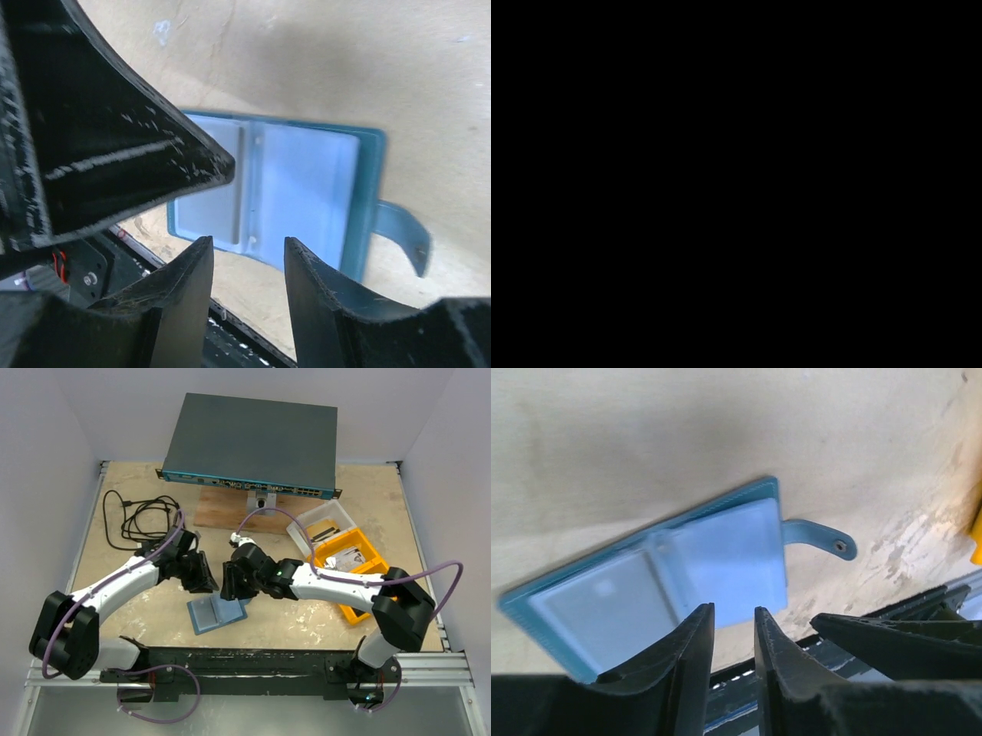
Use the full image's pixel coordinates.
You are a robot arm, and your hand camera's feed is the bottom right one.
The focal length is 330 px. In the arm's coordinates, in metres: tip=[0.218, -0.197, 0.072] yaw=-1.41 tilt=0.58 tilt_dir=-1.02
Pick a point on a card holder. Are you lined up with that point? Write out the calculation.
Card holder: at (658, 573)
Spot straight below the gripper: (684, 549)
Offset right in the image ≈ -0.017 m
Offset up in the image ≈ -0.010 m
Image right, in the arm's axes = (cos(yaw), sin(yaw)) = (cos(-1.41), sin(-1.41)) = (0.160, -0.987)
Image up, in the arm's axes = (-sin(yaw), cos(yaw)) = (0.987, 0.160)
Move = offset right × image right + offset up × image up = -0.017 × (0.160, -0.987) + (-0.010) × (0.987, 0.160) = (-0.013, 0.015) m
Target = tip + move = (0.218, -0.197) + (-0.013, 0.015) = (0.205, -0.182) m
Length of the move = √((-0.013)² + 0.015²) = 0.01985 m
Lined up (within 0.02 m)? 0.01985 < 0.02, so yes
